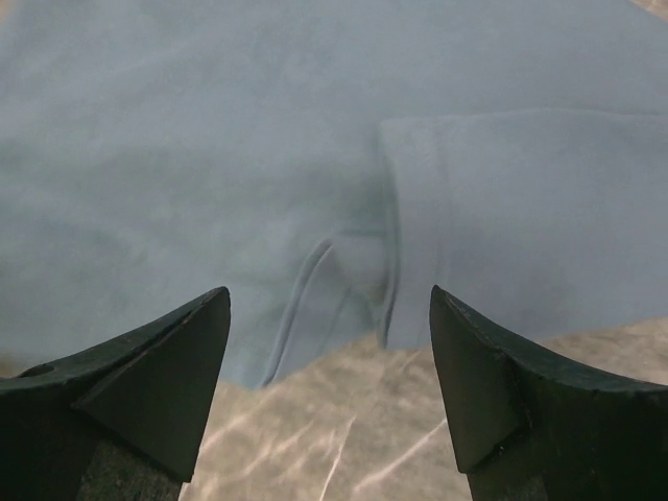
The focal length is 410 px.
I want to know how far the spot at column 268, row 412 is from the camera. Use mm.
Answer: 247 millimetres
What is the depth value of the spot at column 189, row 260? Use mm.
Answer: 229 millimetres
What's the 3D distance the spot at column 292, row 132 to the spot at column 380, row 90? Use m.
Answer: 0.047 metres
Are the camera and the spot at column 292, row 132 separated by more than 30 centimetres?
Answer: Nope
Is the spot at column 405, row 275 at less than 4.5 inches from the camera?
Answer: Nope
